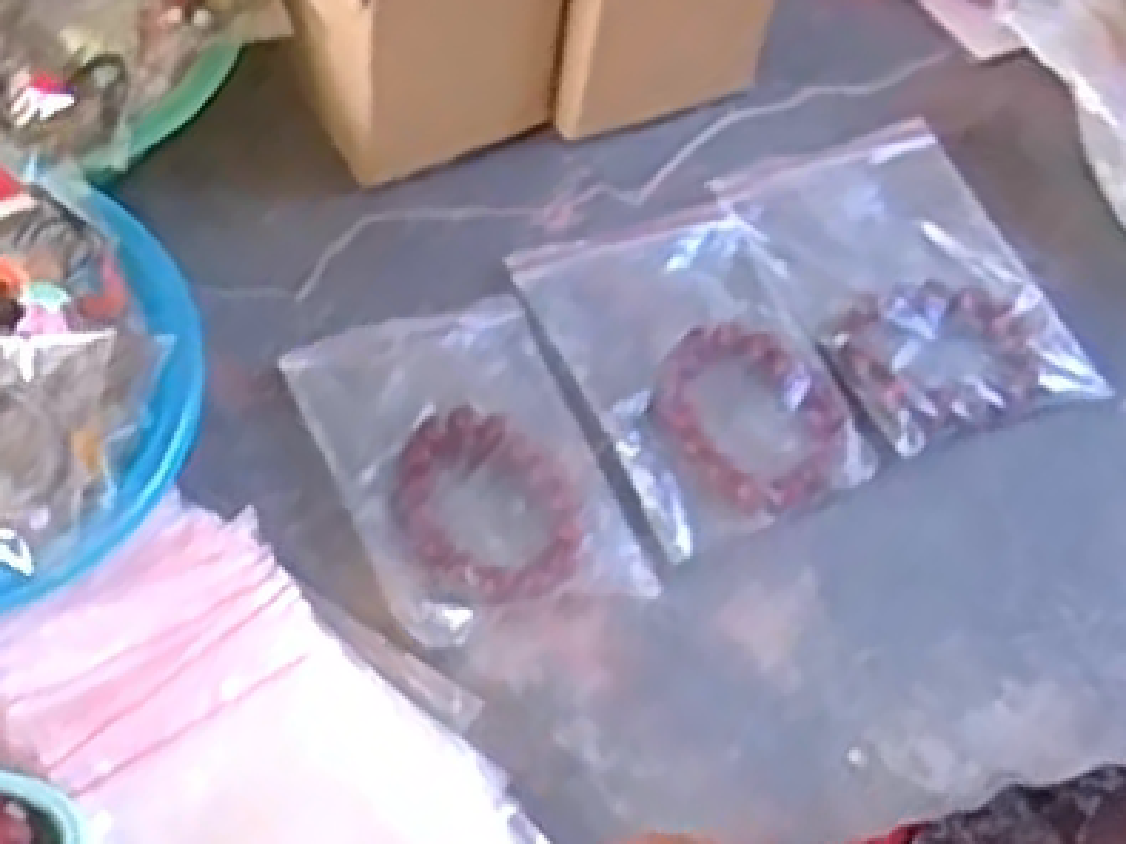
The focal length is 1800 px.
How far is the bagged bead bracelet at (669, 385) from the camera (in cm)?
81.0
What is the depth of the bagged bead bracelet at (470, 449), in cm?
77.7
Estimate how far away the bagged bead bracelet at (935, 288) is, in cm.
84.1
